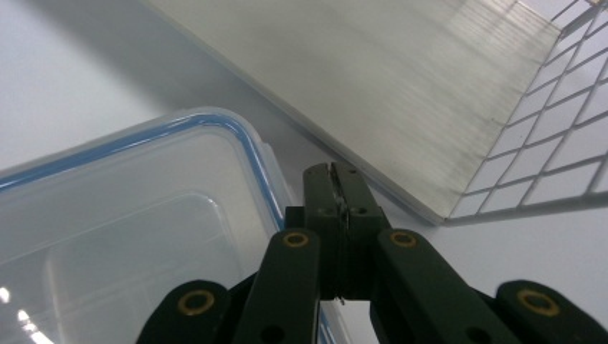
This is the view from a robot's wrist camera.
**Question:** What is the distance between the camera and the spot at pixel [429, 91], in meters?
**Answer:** 0.186 m or so.

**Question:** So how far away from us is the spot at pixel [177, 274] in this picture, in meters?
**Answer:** Roughly 0.161 m.

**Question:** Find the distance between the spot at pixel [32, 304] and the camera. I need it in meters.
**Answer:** It's roughly 0.148 m from the lens.

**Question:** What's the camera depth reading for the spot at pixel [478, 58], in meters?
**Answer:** 0.195 m or so.

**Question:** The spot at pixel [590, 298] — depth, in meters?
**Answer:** Approximately 0.178 m.

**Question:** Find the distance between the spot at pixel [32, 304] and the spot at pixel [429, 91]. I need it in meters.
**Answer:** Somewhere around 0.236 m.

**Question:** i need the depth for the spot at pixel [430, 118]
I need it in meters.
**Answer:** Close to 0.183 m.

